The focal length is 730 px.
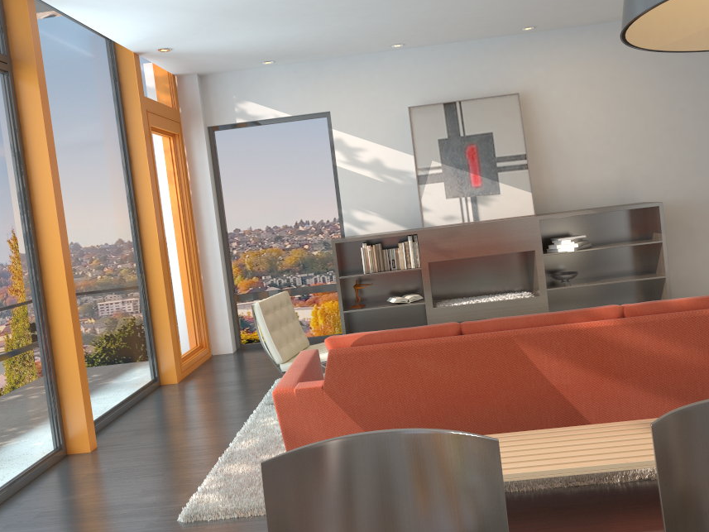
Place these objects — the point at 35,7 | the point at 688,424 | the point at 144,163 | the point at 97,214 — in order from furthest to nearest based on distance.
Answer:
the point at 144,163
the point at 97,214
the point at 35,7
the point at 688,424

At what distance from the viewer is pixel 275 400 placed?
3.53 m

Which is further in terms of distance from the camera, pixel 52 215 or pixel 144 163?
pixel 144 163

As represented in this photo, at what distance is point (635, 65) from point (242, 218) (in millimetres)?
4672

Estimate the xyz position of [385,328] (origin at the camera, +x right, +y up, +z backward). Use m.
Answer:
(0.34, -0.70, -8.18)

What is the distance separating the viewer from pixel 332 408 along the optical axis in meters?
3.53

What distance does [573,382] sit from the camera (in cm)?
344

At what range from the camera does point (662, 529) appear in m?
3.01

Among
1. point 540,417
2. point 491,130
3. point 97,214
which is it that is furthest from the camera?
point 491,130

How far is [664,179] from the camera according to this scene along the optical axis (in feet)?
26.2

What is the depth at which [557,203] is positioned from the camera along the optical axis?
8.10 m

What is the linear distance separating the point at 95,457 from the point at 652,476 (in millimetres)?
3490

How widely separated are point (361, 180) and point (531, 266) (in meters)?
2.11

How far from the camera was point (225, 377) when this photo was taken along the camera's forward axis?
23.2 ft

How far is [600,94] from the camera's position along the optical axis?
26.1 feet

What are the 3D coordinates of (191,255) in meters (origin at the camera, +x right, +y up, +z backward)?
(-1.79, 0.12, -8.11)

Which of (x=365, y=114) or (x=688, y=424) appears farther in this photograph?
(x=365, y=114)

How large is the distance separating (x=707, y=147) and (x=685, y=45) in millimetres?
7824

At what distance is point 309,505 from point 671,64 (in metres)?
7.76

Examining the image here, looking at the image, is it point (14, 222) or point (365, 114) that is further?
point (365, 114)

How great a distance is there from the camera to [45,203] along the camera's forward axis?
16.4 ft

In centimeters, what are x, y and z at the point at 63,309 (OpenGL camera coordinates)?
(-199, -30, -505)

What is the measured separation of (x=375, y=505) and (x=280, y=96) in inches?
280
